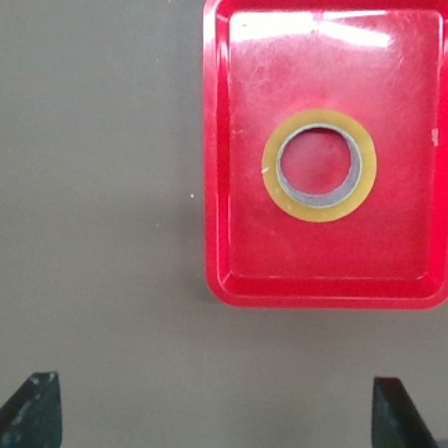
When carrying the tray at <373, 52> past obstacles, does the arm need less clearance than with the tape?
A: yes
B: no
Answer:
B
If the image were mirrored left to right before planning, on which side, left or right, would the tape appear?
A: left
B: right
Answer:
A
